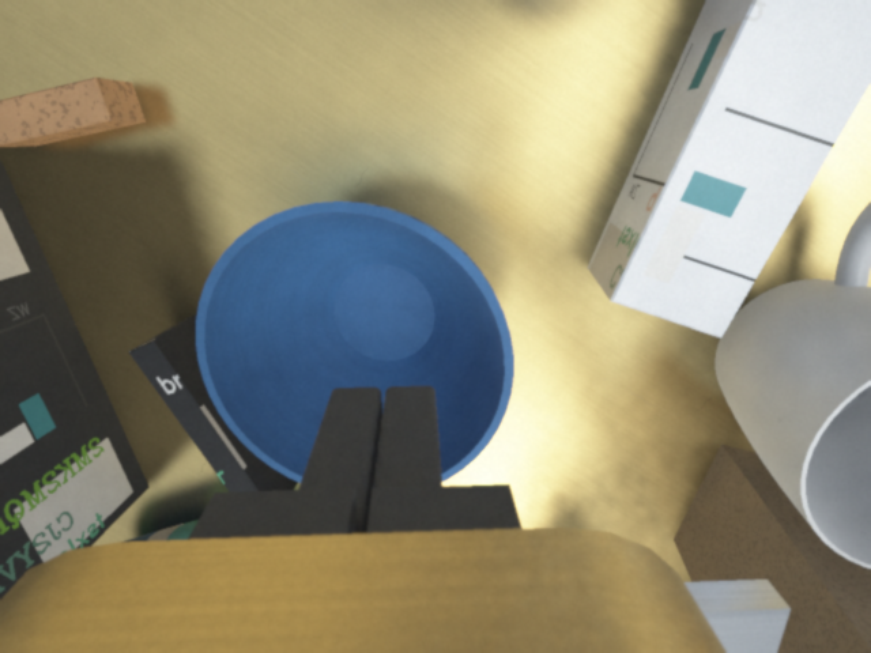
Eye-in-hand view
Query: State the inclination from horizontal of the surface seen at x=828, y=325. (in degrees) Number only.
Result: 87
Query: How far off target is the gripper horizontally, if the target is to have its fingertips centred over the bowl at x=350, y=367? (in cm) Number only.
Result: 2
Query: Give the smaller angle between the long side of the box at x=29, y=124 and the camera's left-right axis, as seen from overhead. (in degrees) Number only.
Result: 10
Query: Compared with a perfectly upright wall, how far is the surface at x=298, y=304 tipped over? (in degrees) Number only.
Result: 39
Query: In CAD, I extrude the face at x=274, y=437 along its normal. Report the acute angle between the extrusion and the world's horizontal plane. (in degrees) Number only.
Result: 13
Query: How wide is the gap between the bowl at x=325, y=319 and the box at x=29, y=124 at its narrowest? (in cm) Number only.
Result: 8
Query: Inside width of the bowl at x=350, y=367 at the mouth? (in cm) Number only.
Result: 11
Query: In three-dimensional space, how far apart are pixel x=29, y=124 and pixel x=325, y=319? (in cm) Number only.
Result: 14
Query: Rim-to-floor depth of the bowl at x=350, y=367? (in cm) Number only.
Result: 6
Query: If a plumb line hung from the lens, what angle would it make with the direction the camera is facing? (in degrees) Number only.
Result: 22
